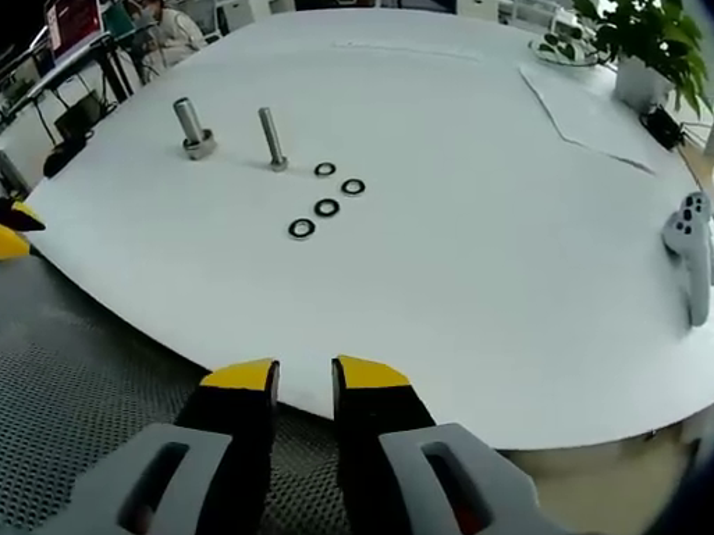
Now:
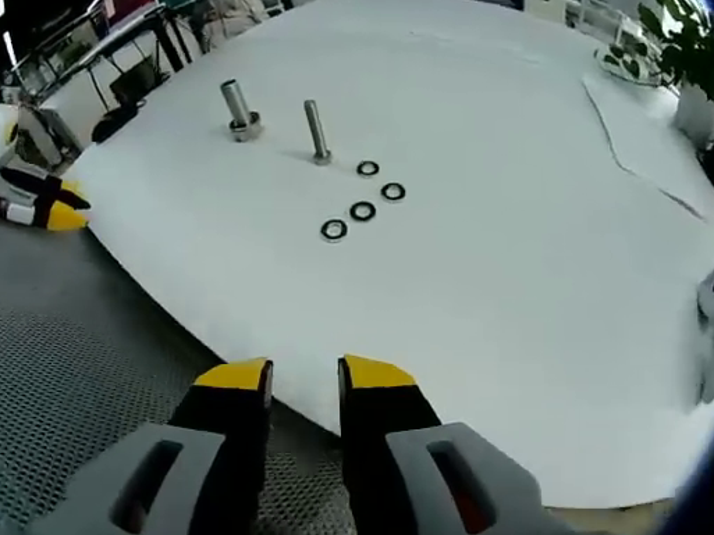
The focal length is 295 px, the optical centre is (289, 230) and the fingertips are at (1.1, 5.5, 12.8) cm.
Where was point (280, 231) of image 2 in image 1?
[246, 237]
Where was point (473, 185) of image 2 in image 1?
[428, 174]
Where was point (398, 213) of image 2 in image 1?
[362, 207]
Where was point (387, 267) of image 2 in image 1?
[359, 257]
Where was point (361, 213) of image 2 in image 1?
[325, 209]
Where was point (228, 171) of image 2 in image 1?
[185, 187]
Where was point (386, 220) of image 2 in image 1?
[351, 214]
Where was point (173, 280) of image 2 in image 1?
[140, 296]
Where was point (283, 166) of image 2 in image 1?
[240, 176]
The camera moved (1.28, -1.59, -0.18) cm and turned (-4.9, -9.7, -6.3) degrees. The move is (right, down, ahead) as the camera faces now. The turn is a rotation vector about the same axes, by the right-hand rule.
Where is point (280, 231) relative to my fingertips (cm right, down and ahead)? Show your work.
In image 1: (246, 237)
Lens distortion: small
Without the rotation = (246, 237) rotated by (4.9, 9.7, 6.3) degrees = (297, 210)
Parallax in y = 210 - 231 = -21 px
Pixels from centre = 210 - 230 = -20 px
Depth = (focal length · move down - pixels from centre · move ahead) / parallax = (295 · (-1.59) - (-20) · (-0.18)) / (-21) = (-469.05 - 3.6) / (-21) = -472.65 / (-21) = 22.5 cm
Right of the camera = (x - centre x) · depth / focal length = (280 - 289) · 22.5 / 295 = -0.7 cm
Down from the camera = (y - centre y) · depth / focal length = (231 - 230) · 22.5 / 295 = 0.1 cm
From the fingertips = (right, down, depth) - fingertips = (-0.7, 0.1, 22.5) - (1.1, 5.5, 12.8) = (-1.8, -5.4, 9.7) cm
If I closed now, would that point be between the fingertips? no
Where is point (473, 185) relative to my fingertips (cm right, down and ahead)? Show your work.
In image 1: (428, 174)
Lens distortion: too large to triangulate
Depth ≈ 20.3 cm
Right of the camera ≈ 14.9 cm
Down from the camera ≈ -3.7 cm
From the fingertips = (right, down, depth) - fingertips = (14.9, -3.7, 20.3) - (1.1, 5.5, 12.8) = (13.8, -9.2, 7.5) cm
If I closed now, would that point be between the fingertips? no
